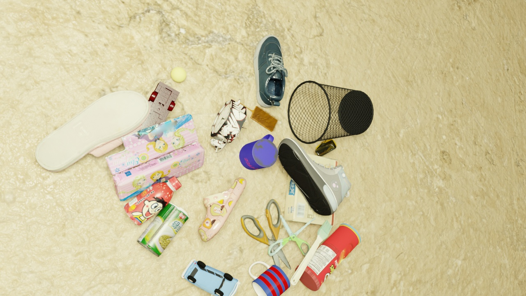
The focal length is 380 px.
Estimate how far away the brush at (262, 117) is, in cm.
112.0
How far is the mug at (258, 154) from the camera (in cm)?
106.8
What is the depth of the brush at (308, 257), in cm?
107.5
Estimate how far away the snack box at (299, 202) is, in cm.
115.2
